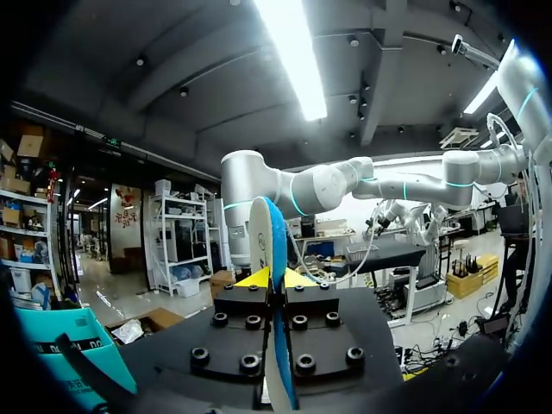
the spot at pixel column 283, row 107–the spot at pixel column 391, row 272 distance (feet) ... 10.9
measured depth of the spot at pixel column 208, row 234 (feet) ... 12.3
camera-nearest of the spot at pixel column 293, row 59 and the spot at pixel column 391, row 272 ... spot at pixel column 293, row 59
